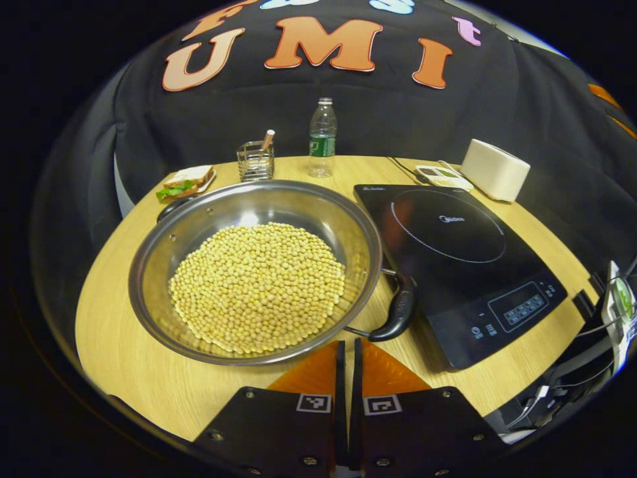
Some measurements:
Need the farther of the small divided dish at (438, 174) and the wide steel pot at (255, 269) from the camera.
The small divided dish.

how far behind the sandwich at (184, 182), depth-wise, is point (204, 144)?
22.4cm.

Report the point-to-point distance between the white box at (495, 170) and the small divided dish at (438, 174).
17.0cm.

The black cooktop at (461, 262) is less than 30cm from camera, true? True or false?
True.

